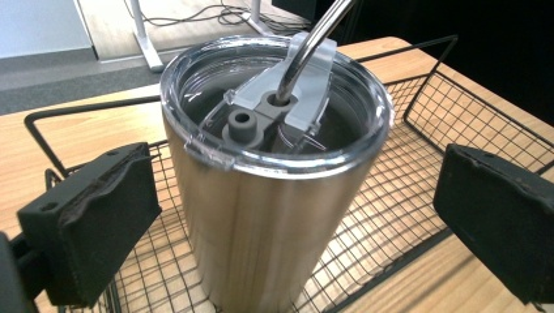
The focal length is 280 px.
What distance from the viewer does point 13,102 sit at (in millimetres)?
1246

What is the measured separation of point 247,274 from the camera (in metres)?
0.132

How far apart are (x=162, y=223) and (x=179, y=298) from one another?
64mm

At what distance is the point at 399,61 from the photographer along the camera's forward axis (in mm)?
490

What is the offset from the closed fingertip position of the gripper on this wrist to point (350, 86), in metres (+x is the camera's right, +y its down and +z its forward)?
(0.027, -0.025, 0.013)

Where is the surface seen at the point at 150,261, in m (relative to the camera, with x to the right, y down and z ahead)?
(-0.097, 0.081, 0.218)

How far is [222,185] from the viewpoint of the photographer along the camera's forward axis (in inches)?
3.52

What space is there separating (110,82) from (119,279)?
58.25 inches

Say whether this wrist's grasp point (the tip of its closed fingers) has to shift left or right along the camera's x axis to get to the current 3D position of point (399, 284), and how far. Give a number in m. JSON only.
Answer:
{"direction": "right", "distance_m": 0.094}

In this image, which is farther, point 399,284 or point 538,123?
point 538,123

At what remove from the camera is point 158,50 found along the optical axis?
1663 mm

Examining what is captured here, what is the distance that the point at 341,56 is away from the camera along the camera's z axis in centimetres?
12.9

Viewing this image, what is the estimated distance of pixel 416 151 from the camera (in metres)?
0.338

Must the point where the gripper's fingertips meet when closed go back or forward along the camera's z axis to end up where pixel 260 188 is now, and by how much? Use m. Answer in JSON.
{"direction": "back", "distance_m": 0.022}

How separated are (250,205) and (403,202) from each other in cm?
23.7

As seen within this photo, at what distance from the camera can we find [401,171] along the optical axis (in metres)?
0.314

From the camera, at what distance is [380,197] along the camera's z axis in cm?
28.5

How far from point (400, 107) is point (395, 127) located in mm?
46

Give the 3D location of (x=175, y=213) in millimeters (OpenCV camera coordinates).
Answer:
(-89, 50, 248)

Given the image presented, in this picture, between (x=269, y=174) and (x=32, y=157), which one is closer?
(x=269, y=174)

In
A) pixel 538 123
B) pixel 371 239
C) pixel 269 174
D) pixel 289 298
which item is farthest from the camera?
pixel 538 123

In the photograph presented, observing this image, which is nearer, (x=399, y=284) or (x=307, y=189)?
(x=307, y=189)

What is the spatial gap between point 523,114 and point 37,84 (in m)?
1.792

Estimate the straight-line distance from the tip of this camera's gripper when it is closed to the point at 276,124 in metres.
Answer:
0.014

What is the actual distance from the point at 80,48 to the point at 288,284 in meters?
1.812

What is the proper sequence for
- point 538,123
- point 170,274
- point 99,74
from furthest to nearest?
point 99,74
point 538,123
point 170,274

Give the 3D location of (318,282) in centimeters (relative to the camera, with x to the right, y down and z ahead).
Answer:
(3.2, 9.9, 22.2)
